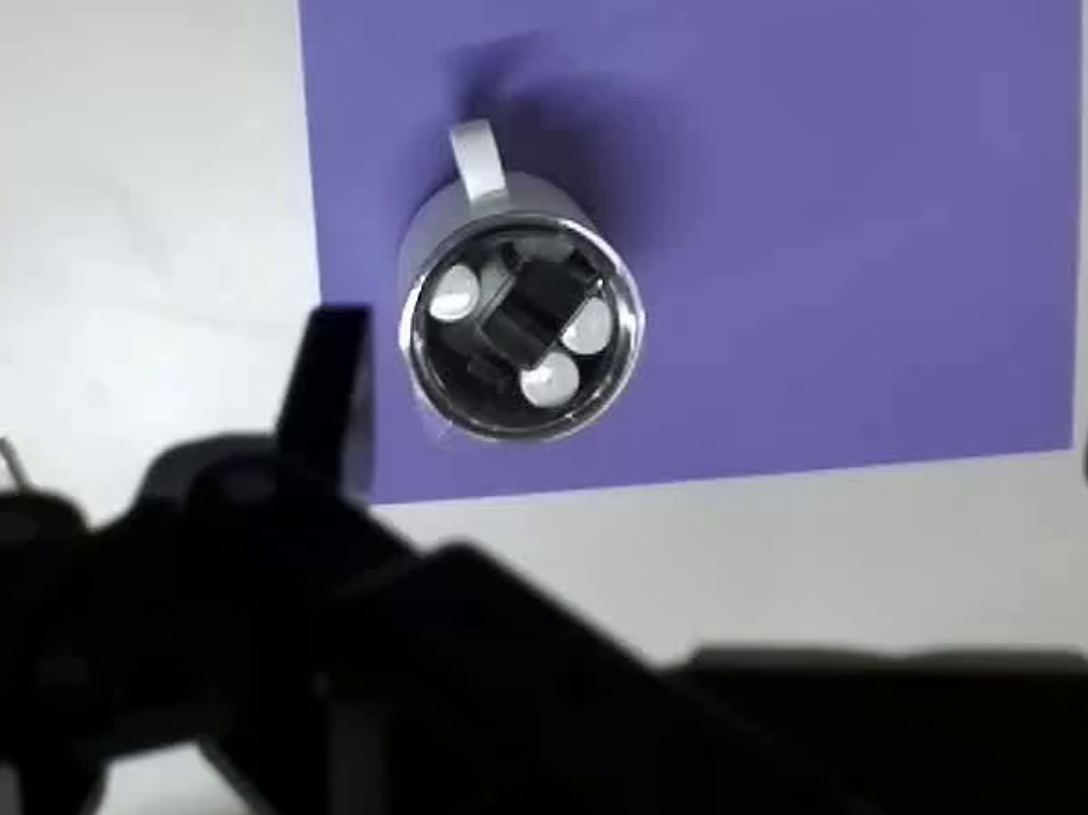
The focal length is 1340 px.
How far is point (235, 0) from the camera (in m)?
0.537
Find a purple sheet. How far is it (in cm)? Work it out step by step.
Location: (762, 50)
Opposite edges: (315, 199), (1077, 156)
Size in pixels = sqrt((1077 - 315)**2 + (199 - 156)**2) = 763 px
Physical size ~ 32.6 cm
Distance from the camera = focal length * physical size / size in pixels = 1340 * 32.6 / 763 = 57.3 cm
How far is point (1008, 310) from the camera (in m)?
0.590
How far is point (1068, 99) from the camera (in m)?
0.574
